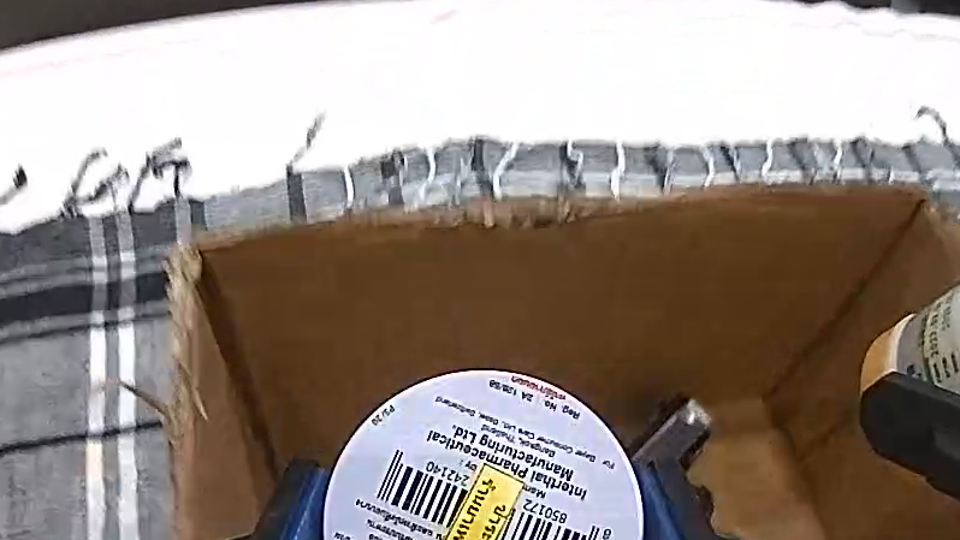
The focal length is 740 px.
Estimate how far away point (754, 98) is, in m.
0.483
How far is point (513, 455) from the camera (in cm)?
10.9
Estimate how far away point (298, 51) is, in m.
0.465
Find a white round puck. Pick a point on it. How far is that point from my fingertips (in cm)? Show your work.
Where the fingertips would meet: pixel (479, 484), depth ≈ 13.1 cm
White round puck: pixel (486, 506), depth ≈ 10.6 cm
Forward = object depth - fingertip depth = 10.6 - 13.1 = -2.5 cm
Right of the fingertips ≈ 0.1 cm
Down from the fingertips ≈ -0.3 cm
Total distance = sqrt(forward^2 + right^2 + down^2) = sqrt((-2.5)^2 + 0.1^2 + (-0.3)^2) = 2.5 cm
